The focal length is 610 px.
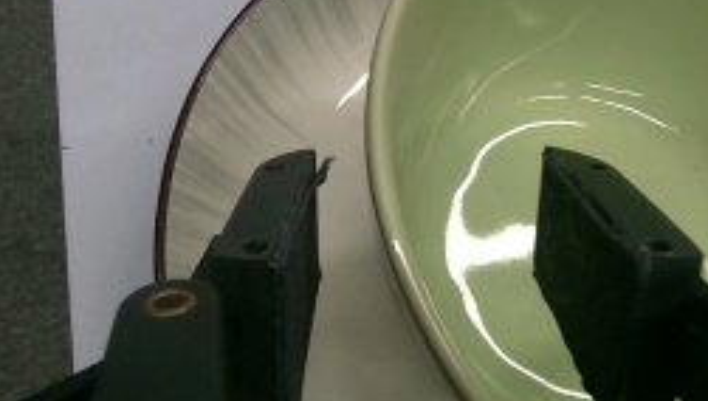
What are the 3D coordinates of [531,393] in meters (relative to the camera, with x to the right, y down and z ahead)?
(0.039, 0.043, 0.137)

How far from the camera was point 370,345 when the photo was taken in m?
0.140

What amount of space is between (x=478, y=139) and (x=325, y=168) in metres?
0.038

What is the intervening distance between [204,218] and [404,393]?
0.058m

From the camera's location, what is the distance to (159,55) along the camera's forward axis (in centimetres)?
16.4

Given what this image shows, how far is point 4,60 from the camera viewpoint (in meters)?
0.850

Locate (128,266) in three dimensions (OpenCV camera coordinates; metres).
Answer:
(-0.053, 0.015, 0.145)

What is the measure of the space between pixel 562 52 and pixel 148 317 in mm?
118

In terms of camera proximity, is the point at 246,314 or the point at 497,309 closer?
the point at 246,314

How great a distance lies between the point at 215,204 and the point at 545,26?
84 millimetres

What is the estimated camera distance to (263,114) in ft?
0.472

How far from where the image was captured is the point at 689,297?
0.068 metres

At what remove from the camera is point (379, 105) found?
84 mm

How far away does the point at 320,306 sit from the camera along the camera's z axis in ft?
0.465

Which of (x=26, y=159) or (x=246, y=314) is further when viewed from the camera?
(x=26, y=159)

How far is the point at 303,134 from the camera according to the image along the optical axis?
0.152 meters

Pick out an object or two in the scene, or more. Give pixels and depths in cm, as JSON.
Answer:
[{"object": "bowl", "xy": [672, 91], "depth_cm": 14.7}, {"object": "plate", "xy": [221, 151], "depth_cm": 13.4}]
